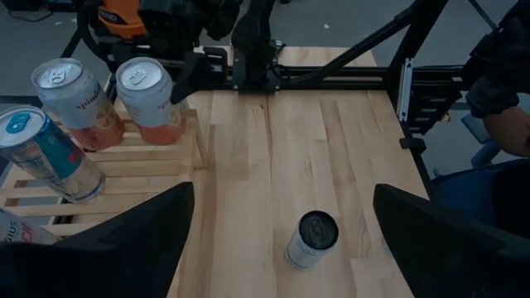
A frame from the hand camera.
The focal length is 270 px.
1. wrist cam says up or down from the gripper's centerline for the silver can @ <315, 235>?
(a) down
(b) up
(a)
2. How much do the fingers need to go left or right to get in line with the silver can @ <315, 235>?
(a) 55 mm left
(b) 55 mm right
(b)
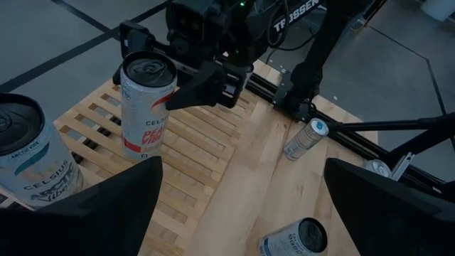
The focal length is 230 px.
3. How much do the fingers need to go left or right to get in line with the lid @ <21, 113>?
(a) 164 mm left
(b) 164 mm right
(a)
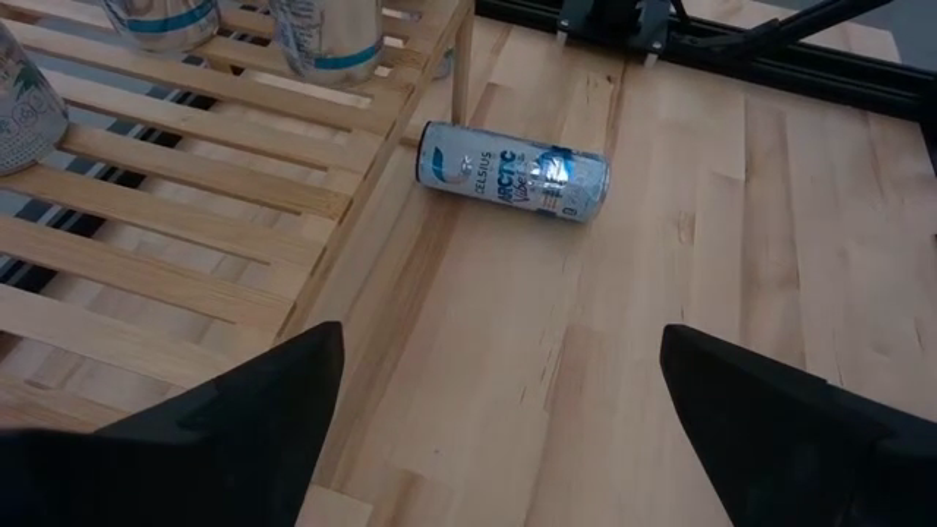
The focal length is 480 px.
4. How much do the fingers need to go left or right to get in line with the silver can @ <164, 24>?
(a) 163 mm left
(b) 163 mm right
(a)
